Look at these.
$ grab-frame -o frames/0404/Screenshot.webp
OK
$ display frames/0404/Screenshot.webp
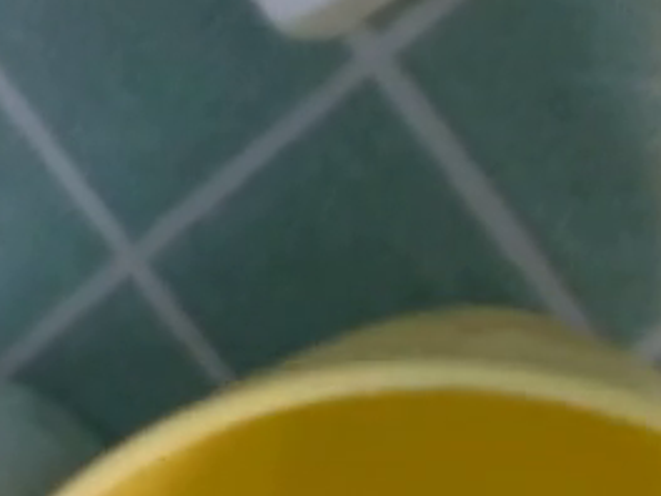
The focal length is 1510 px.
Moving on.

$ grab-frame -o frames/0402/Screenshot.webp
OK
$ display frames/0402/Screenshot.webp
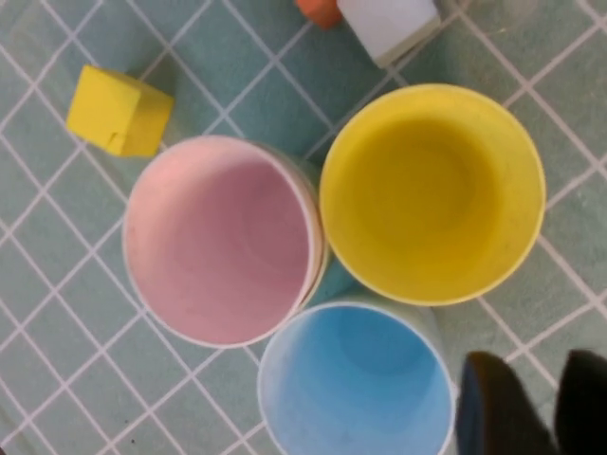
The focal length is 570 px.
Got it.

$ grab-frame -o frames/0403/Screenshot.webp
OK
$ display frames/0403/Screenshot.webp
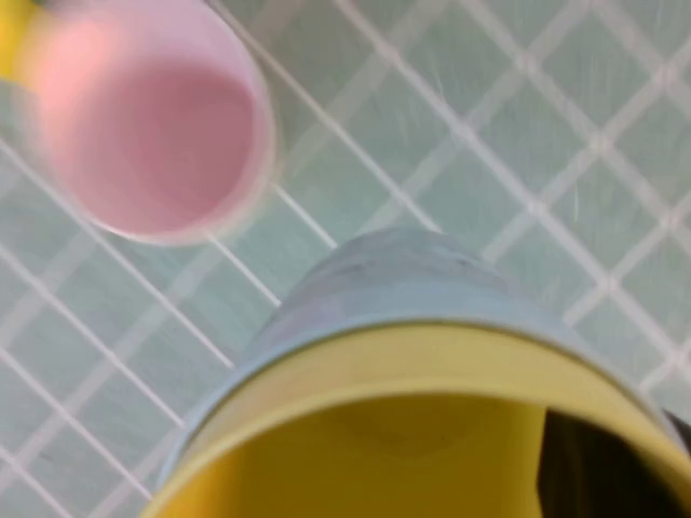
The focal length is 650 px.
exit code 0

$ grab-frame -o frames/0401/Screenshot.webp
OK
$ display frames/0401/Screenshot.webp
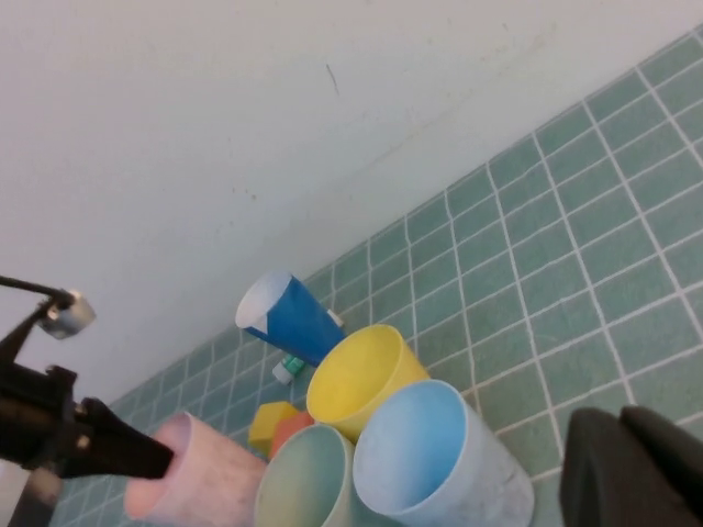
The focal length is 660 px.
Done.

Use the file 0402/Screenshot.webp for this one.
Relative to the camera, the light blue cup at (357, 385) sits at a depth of 28.4 cm.
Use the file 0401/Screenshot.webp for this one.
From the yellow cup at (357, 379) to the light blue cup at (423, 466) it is 9.1 cm.
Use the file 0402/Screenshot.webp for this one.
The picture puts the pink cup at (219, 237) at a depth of 27.2 cm.
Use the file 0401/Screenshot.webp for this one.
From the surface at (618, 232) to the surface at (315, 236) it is 33.0 cm.
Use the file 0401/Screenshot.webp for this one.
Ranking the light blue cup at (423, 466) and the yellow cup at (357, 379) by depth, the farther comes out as the yellow cup.
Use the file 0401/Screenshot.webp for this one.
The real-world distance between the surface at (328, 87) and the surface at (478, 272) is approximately 21.4 cm.
